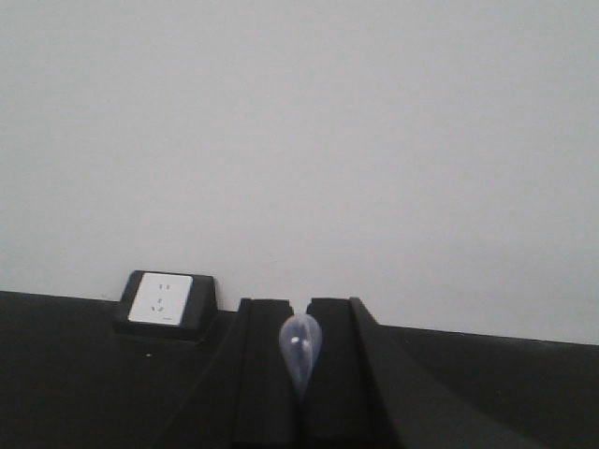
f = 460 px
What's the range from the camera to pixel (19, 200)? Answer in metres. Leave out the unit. 0.797
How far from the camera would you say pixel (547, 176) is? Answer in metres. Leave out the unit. 0.632
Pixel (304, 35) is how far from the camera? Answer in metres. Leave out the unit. 0.627
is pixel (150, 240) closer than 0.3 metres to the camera No.
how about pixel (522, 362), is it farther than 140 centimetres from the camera No.
